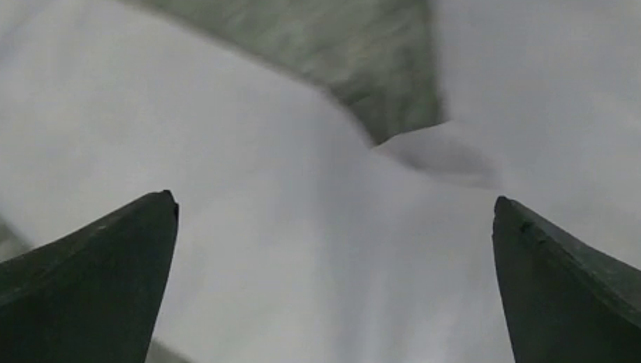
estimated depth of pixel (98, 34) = 28 centimeters
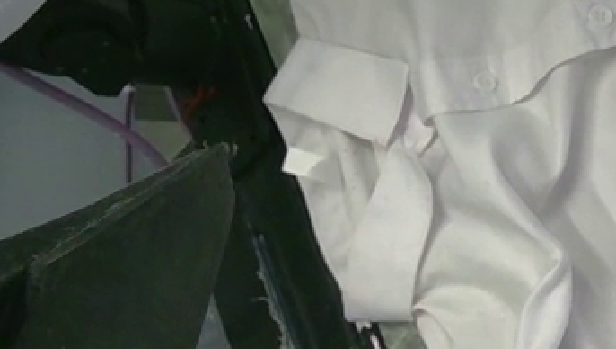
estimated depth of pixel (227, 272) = 55 centimeters
